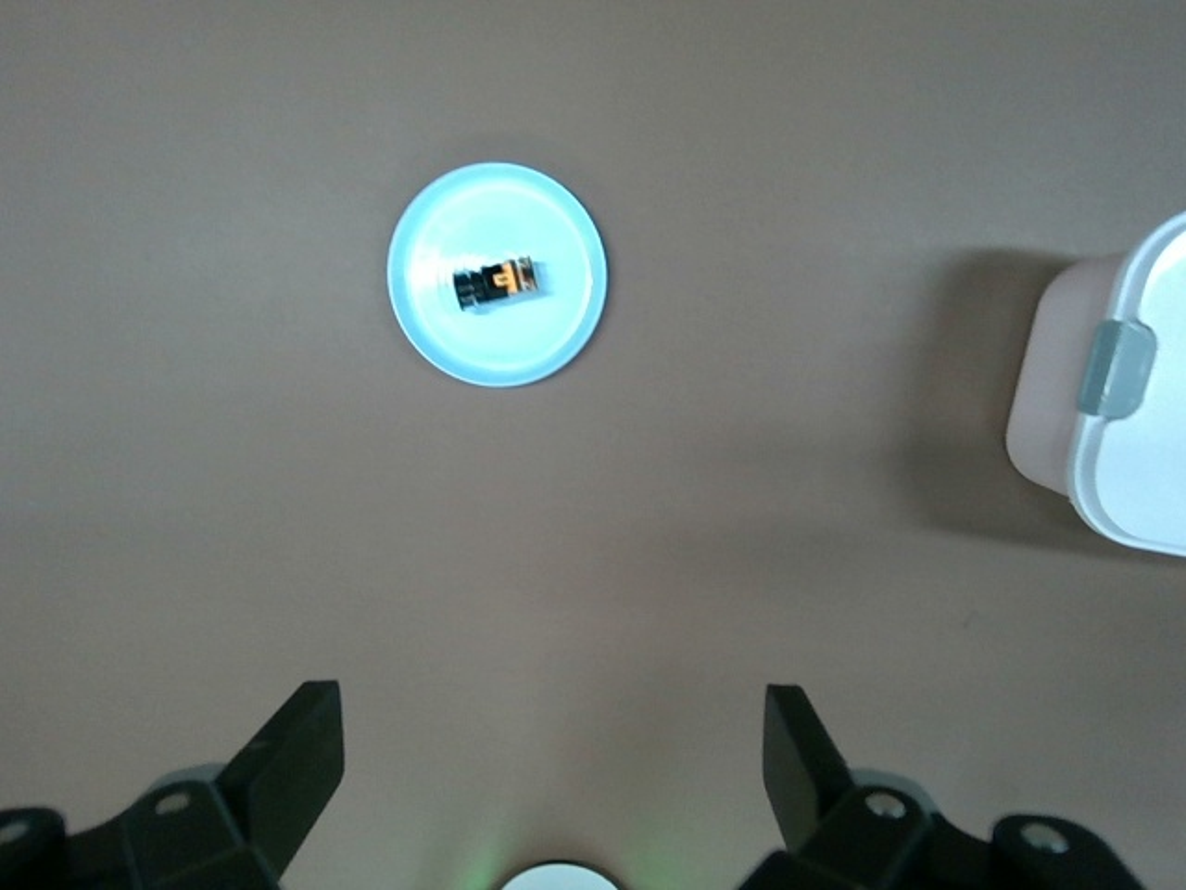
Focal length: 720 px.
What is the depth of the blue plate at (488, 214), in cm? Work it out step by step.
Physical size ≈ 18.6 cm
Edges: (497, 164), (497, 386)
Size in pixels = 386 - 164 = 222 px
Distance from the camera = focal length × physical size / size in pixels = 720 × 18.6 / 222 = 60.3 cm
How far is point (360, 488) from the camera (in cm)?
65.8
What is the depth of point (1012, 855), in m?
0.094
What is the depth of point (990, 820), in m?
0.709
